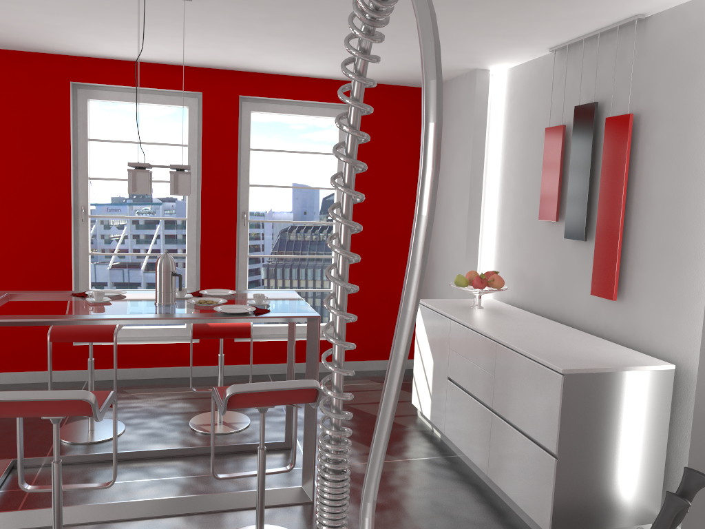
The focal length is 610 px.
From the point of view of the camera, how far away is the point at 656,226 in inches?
122

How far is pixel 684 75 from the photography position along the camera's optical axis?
2.94m

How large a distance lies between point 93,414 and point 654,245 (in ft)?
8.94

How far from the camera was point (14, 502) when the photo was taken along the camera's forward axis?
3089 mm

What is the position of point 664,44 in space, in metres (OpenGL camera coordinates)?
(1.57, 1.11, -3.07)

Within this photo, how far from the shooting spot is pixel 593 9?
122 inches

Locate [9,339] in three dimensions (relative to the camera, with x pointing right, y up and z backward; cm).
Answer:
(-273, -60, -487)

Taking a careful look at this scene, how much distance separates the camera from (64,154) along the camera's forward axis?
481 centimetres

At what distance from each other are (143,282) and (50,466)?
1980mm

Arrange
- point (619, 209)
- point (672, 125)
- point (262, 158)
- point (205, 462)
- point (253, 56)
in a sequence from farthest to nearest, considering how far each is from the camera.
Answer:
point (262, 158) > point (253, 56) > point (205, 462) > point (619, 209) > point (672, 125)

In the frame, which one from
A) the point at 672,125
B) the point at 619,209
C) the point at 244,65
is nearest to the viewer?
the point at 672,125

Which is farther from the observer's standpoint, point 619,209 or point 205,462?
point 205,462

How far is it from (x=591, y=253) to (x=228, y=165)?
2994 millimetres

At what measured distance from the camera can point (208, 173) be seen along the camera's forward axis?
5110 millimetres

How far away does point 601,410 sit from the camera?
9.21 feet

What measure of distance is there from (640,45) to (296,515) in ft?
9.93

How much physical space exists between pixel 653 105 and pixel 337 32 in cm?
185

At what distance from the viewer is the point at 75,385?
4.92 meters

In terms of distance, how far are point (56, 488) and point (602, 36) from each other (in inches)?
142

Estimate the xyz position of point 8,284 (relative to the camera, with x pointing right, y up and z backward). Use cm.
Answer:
(-271, -15, -482)

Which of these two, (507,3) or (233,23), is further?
(233,23)

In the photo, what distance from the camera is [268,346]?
542 centimetres

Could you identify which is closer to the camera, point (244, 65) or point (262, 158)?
point (244, 65)
